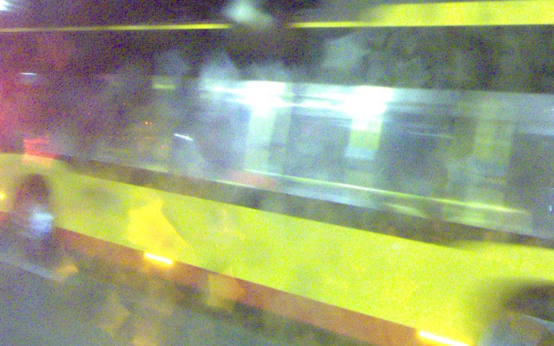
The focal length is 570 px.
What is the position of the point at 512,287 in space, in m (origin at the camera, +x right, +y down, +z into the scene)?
(1.65, 0.77, 3.92)

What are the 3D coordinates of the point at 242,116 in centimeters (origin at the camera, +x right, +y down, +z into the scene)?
(-51, -80, 838)

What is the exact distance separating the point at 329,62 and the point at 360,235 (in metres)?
1.49

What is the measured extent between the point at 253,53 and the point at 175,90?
2.13 m

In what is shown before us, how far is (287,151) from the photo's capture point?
610 centimetres

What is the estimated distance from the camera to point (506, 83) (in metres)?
4.01

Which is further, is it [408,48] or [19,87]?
[19,87]

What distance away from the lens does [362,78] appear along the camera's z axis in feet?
15.4

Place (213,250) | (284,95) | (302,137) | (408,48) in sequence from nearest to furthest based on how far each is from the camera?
(408,48) → (302,137) → (213,250) → (284,95)

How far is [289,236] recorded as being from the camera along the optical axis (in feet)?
16.2

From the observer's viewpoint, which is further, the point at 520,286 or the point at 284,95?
the point at 284,95

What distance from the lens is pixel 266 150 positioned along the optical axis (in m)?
7.07

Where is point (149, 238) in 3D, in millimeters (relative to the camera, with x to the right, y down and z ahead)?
(-1306, 653, 5912)

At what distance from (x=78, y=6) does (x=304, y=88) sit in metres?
13.4

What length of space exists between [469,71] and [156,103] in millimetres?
6017

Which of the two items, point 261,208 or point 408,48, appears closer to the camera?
point 408,48

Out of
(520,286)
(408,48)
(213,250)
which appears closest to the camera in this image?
(520,286)

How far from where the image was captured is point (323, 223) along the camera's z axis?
4776 mm

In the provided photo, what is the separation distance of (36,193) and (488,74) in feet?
18.2

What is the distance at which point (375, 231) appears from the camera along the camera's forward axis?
4499mm

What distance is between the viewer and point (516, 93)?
4.02 meters

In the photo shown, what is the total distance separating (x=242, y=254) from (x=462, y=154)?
2158 millimetres

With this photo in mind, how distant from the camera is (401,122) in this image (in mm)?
6970
